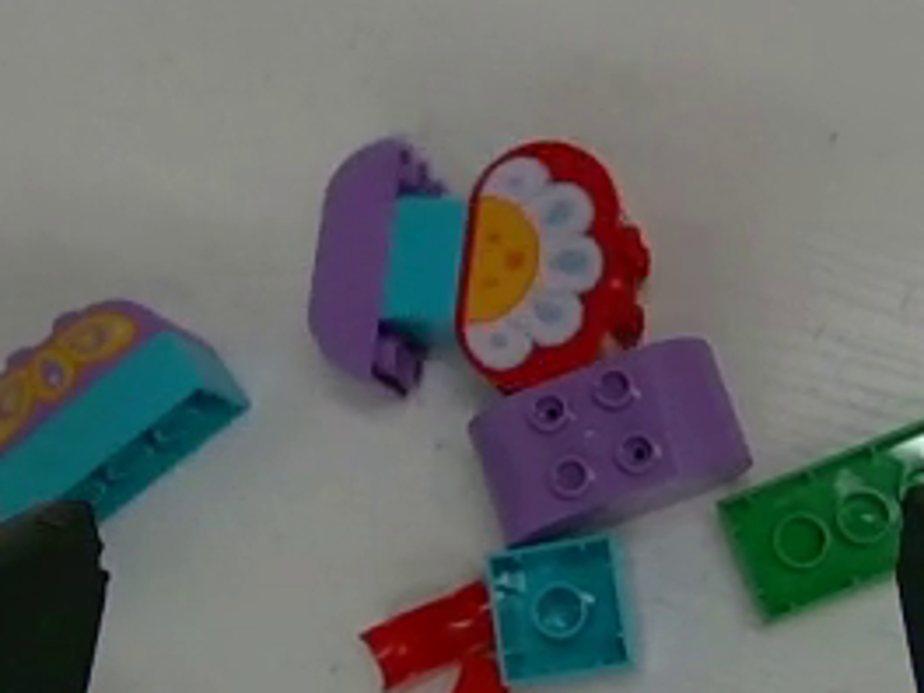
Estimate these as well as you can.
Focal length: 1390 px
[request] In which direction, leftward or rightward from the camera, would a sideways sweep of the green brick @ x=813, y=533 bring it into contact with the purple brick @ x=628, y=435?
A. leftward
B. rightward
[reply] A. leftward
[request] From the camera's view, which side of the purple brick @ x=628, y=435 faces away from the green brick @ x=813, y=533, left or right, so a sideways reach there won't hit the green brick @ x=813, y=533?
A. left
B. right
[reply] A. left
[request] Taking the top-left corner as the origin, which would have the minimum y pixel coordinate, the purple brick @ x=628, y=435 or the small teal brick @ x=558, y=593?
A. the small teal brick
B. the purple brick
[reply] B. the purple brick
